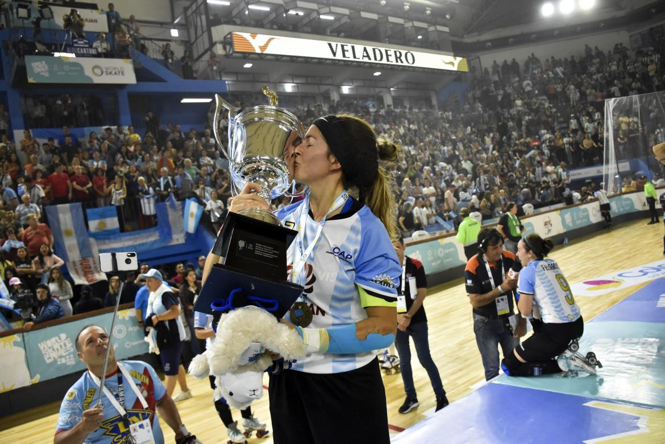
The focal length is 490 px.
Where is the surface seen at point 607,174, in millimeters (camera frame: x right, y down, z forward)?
(9702, -1672, 17172)

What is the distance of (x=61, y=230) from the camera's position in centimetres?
968

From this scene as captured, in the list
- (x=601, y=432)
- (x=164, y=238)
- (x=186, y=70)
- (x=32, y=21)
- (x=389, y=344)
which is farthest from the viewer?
(x=186, y=70)

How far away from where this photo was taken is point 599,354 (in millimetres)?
4730

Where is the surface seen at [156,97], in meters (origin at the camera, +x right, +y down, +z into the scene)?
(-5.96, -4.22, 16.47)

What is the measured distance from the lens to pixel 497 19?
96.6ft

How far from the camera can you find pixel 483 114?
24.5 m

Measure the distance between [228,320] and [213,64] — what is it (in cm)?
1742

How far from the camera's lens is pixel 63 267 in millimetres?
9508

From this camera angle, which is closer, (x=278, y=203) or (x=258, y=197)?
(x=258, y=197)

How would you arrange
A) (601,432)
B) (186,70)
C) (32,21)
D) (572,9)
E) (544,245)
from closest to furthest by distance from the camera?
(601,432) → (544,245) → (32,21) → (186,70) → (572,9)

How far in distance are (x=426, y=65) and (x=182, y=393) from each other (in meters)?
21.5

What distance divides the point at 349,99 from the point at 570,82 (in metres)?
12.3

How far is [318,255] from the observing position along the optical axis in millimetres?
1387

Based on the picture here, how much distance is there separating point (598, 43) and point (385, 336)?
31560 millimetres

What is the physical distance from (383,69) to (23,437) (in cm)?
2070

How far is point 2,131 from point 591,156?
22.2m

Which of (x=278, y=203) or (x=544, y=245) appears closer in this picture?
(x=544, y=245)

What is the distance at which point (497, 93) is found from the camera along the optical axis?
2638 centimetres

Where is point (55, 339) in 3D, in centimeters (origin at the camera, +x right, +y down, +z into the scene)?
(-370, 157, 652)

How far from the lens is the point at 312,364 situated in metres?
1.35

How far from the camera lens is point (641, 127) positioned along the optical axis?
1526 centimetres

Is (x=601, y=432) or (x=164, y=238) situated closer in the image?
(x=601, y=432)
